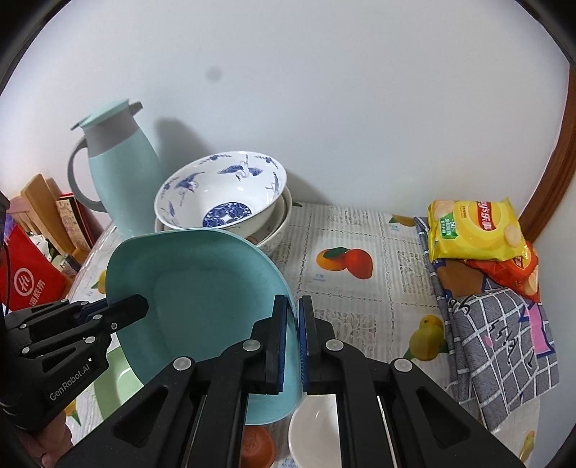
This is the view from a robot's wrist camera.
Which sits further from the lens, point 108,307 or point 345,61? Point 345,61
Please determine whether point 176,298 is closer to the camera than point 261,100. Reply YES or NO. YES
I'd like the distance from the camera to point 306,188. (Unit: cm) ~38.2 centimeters
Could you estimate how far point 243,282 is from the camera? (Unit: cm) ~13.4 centimeters
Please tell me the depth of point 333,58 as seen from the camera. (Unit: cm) ~21.4 centimeters
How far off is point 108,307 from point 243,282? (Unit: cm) ~9.6 centimeters
